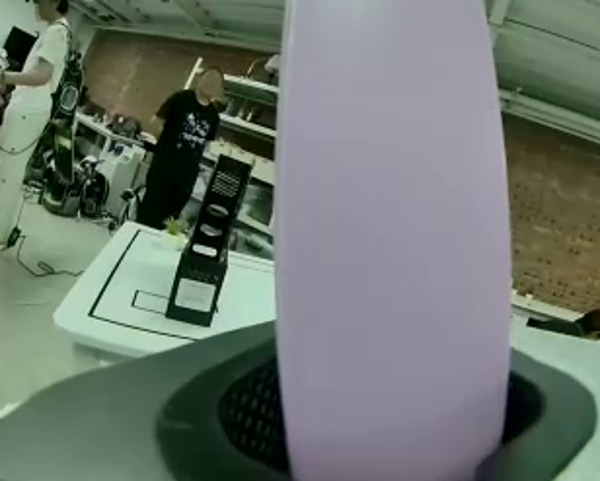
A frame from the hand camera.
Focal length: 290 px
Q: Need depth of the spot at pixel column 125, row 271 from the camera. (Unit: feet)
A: 2.3 ft
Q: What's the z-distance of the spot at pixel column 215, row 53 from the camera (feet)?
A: 13.1 ft
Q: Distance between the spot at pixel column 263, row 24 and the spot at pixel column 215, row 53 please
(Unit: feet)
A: 3.1 ft
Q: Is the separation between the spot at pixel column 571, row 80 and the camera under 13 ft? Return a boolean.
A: true
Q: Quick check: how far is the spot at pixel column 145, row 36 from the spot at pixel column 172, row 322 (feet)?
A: 20.4 ft
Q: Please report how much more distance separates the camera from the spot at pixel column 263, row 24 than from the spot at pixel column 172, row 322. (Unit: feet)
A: 9.6 ft
